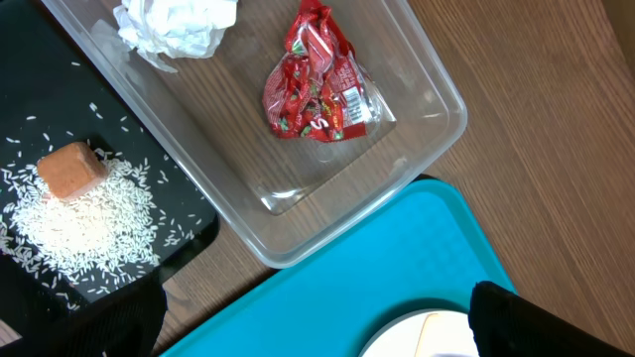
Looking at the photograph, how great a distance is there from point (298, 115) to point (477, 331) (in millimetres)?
230

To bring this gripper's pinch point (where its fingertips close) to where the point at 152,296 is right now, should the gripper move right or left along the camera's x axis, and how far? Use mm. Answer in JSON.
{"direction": "left", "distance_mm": 45}

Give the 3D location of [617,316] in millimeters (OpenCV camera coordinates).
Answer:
(387, 178, 414)

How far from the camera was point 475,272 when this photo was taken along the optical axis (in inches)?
14.39

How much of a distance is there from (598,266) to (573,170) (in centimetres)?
13.3

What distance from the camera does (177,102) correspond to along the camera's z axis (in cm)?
28.9

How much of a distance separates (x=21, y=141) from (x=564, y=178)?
21.73 inches

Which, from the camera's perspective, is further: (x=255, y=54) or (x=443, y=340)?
(x=443, y=340)

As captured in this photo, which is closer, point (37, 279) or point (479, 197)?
point (37, 279)

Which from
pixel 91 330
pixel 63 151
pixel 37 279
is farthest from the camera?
pixel 37 279

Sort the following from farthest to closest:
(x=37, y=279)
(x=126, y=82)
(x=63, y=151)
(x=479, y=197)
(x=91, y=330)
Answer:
(x=479, y=197) → (x=37, y=279) → (x=63, y=151) → (x=126, y=82) → (x=91, y=330)

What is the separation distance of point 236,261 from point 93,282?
0.132m

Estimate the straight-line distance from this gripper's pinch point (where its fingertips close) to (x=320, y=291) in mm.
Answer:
255

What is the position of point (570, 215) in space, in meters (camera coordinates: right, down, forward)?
(0.301, 0.043, 0.381)

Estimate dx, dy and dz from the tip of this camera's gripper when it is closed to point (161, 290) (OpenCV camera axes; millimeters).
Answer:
(-46, -1, 0)

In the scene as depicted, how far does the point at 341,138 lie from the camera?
0.301 metres

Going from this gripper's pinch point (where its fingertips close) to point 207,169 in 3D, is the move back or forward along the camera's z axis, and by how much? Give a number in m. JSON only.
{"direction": "forward", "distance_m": 0.140}

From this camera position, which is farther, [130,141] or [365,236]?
[365,236]

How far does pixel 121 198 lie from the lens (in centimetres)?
29.2

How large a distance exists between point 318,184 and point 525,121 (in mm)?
241

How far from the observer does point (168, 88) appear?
287 mm

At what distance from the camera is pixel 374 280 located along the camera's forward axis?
345 mm

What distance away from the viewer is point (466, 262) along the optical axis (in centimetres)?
36.2

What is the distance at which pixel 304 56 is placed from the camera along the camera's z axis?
0.914 ft

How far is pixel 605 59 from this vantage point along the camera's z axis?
0.360 meters

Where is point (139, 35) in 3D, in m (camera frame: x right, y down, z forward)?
(-0.128, -0.103, 0.228)

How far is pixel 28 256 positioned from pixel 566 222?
566 millimetres
